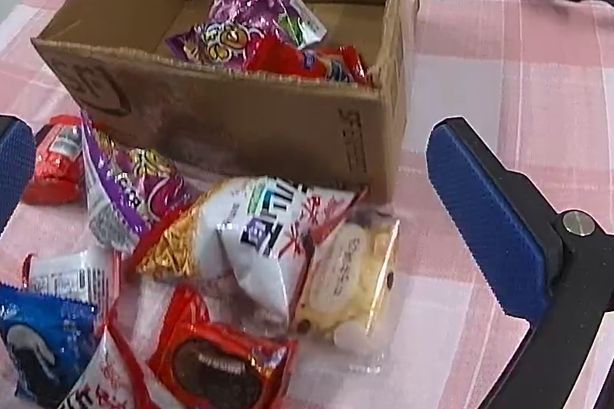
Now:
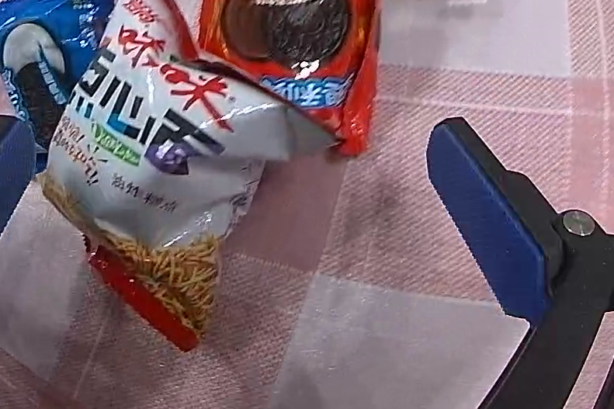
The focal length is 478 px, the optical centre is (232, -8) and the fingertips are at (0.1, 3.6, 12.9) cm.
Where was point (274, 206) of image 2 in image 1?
out of view
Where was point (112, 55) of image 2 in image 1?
[90, 400]
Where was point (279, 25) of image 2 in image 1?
[211, 380]
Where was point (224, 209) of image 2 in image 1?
out of view
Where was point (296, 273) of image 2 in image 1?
out of view
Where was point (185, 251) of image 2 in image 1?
out of view
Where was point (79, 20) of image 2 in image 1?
[66, 338]
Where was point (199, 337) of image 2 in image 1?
out of view
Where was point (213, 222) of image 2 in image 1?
out of view
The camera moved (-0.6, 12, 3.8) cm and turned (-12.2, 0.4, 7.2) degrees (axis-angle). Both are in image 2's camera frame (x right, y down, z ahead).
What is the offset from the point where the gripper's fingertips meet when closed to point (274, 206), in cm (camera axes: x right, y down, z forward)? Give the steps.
Same point in image 1: out of view, so can't triangulate
Depth by eye ≈ 14.2 cm
Right of the camera ≈ 1.4 cm
Down from the camera ≈ 6.9 cm
Offset = (right, down, depth) - fingertips = (1.4, 6.9, 14.2) - (0.1, 3.6, 12.9) = (1.3, 3.3, 1.3) cm
Between the fingers? no
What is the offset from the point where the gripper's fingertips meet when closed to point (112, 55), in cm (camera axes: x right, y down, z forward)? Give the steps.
Same point in image 1: (90, 400)
Lens distortion: too large to triangulate
Depth by eye ≈ 12.5 cm
Right of the camera = (x - centre x) · depth / focal length = (112 - 232) · 12.5 / 478 = -3.1 cm
Down from the camera = (y - centre y) · depth / focal length = (55 - (-8)) · 12.5 / 478 = 1.6 cm
Offset = (right, down, depth) - fingertips = (-3.1, 1.6, 12.5) - (0.1, 3.6, 12.9) = (-3.2, -2.0, -0.4) cm
Between the fingers? no
